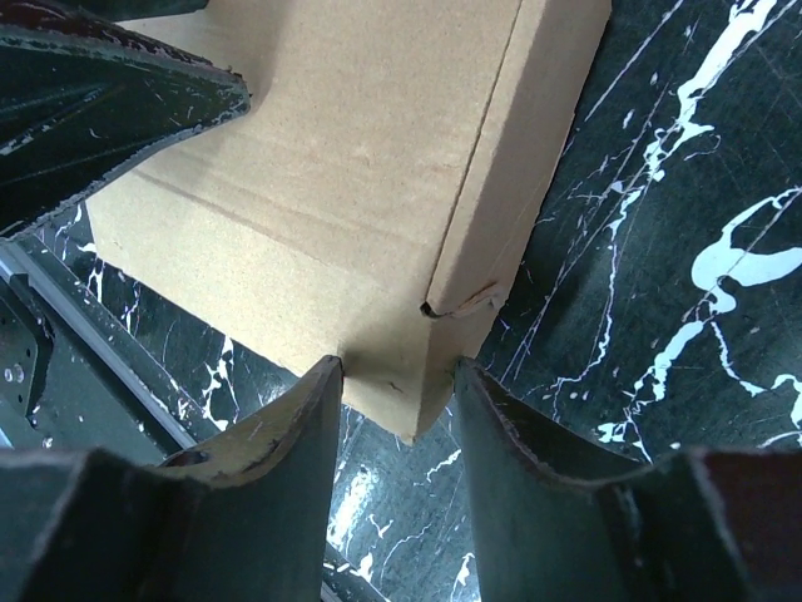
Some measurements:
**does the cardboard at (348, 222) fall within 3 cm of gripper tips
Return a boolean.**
false

